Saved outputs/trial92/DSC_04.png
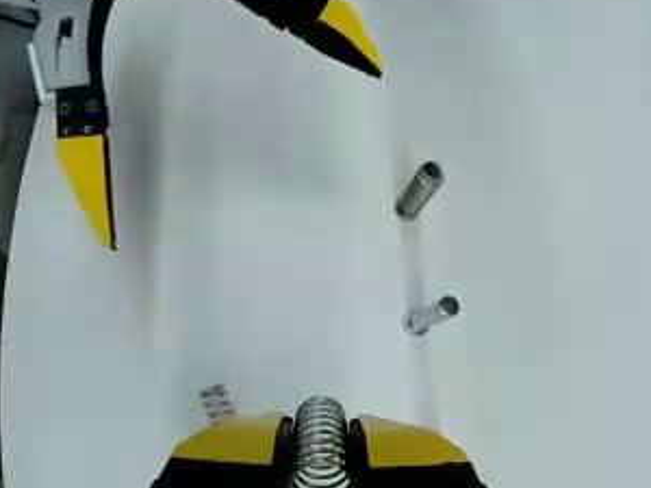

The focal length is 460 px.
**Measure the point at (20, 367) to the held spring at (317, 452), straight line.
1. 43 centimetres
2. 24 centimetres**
2

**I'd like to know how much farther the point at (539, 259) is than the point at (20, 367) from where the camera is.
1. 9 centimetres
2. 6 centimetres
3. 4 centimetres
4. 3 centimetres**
2

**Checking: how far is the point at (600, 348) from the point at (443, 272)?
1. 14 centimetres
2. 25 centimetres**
1

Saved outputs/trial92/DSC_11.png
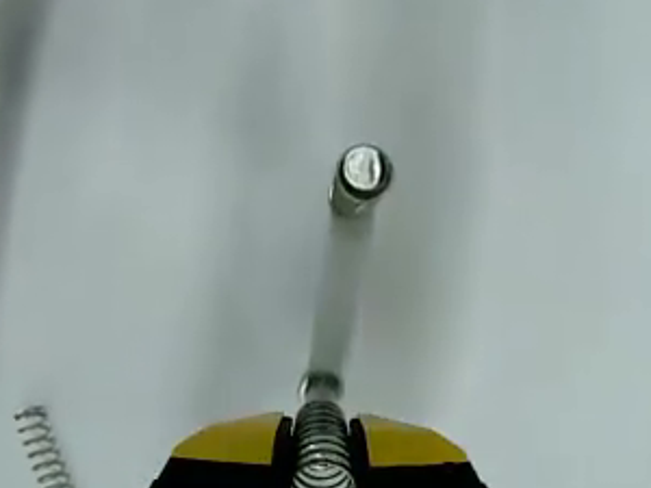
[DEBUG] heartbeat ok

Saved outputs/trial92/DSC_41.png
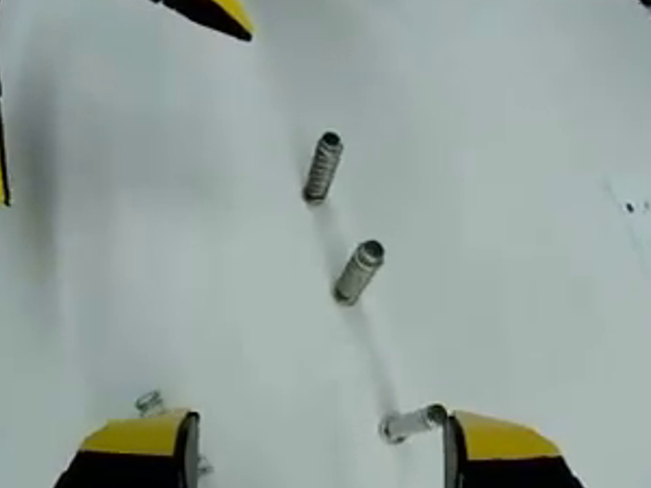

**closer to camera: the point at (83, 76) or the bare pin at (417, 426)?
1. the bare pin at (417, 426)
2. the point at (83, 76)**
1

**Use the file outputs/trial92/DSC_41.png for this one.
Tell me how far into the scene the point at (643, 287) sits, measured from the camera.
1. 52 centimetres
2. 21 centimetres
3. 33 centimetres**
3

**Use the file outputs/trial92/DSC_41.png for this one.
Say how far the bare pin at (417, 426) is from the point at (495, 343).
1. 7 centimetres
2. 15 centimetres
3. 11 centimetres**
3

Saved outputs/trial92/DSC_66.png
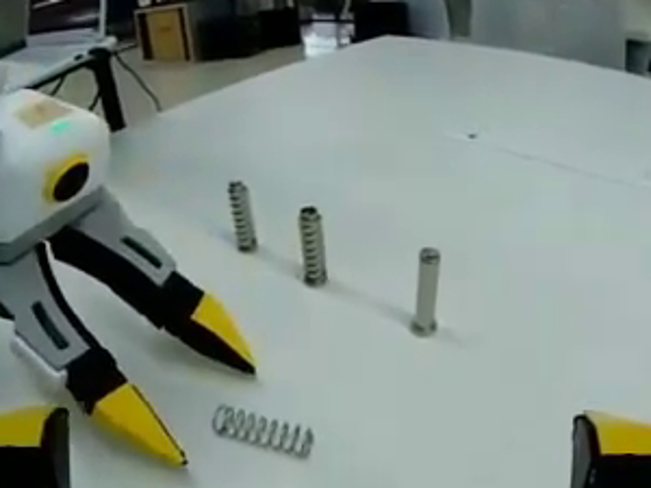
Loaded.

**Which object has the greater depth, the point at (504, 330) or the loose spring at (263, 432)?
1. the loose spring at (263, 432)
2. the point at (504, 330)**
2

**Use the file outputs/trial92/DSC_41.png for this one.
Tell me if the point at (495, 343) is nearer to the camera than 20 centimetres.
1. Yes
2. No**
2

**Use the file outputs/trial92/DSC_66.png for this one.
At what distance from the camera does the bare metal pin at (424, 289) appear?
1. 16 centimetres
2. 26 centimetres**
2

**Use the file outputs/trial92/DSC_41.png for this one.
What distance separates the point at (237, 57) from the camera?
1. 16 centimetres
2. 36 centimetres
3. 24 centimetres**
2

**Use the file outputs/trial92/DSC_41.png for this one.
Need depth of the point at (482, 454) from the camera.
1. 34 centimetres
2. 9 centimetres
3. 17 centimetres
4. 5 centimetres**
2

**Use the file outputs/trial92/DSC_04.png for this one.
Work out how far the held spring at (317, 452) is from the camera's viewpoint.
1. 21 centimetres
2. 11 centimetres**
2

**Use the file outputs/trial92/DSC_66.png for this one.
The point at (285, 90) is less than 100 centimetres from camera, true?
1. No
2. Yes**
2

